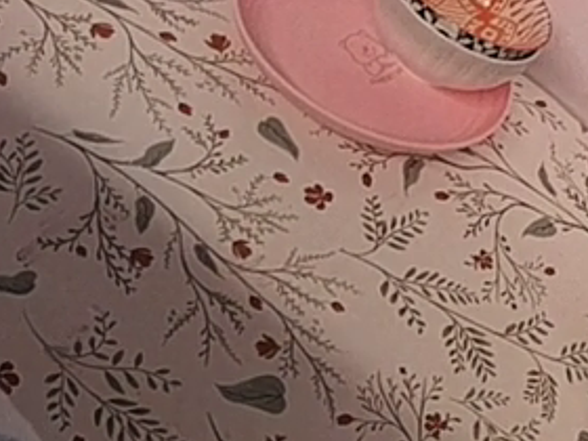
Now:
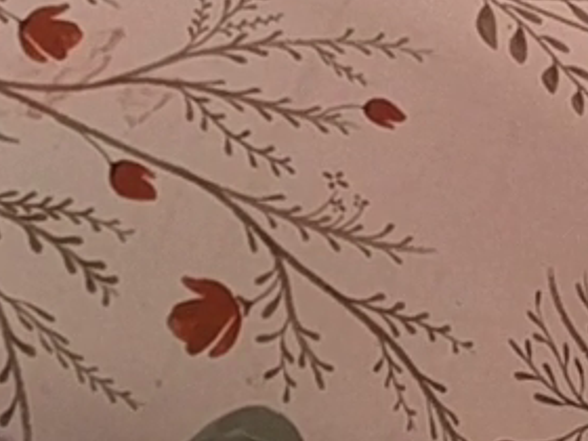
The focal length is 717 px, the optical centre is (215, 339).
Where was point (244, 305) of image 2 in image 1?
[278, 347]
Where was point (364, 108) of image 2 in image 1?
[331, 303]
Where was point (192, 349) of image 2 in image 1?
[260, 354]
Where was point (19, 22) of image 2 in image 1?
[233, 241]
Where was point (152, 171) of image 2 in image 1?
[262, 302]
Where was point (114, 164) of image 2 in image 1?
[252, 296]
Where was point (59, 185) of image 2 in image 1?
[234, 296]
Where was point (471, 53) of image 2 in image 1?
[375, 296]
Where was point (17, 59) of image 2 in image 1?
[230, 254]
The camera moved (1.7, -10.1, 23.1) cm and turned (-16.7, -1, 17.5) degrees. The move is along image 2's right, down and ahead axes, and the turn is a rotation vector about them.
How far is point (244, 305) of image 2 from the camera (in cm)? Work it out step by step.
Same point in image 1: (278, 347)
Lens distortion: small
Without the rotation = (278, 347) rotated by (16.7, 1, -17.5) degrees = (260, 113)
Shift in y = 113 - 305 = -192 px
Pixels from centre = 113 - 339 = -226 px
Depth = (focal length * move down - pixels from centre * move ahead) / shift = (717 * (-10.1) - (-226) * 23.1) / (-192) = (-7241.7 - (-5220.6)) / (-192) = -2021.1 / (-192) = 10.5 cm
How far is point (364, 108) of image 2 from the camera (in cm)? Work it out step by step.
Same point in image 1: (331, 303)
Lens distortion: too large to triangulate
Depth ~ 11.5 cm
